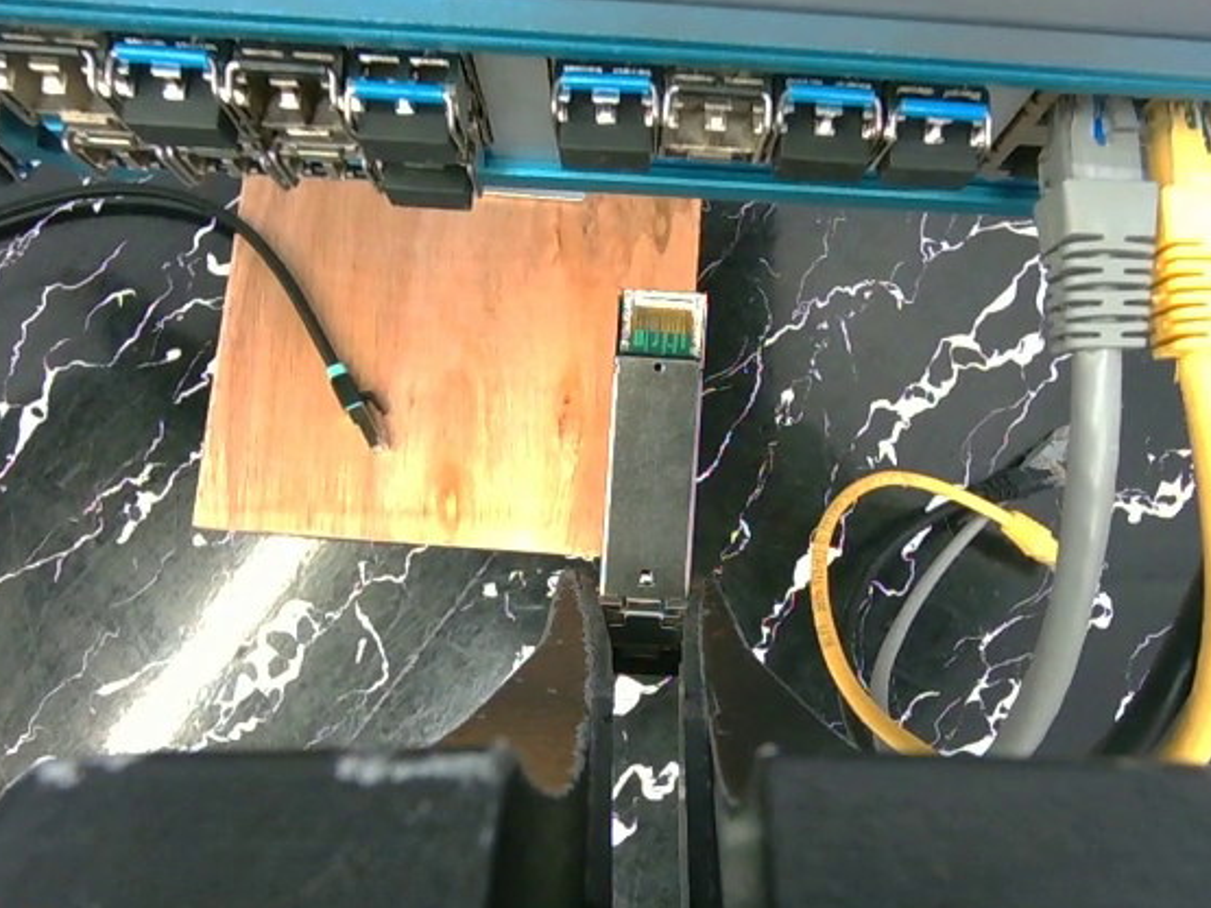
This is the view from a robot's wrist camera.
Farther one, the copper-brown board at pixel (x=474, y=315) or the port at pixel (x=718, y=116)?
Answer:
The copper-brown board.
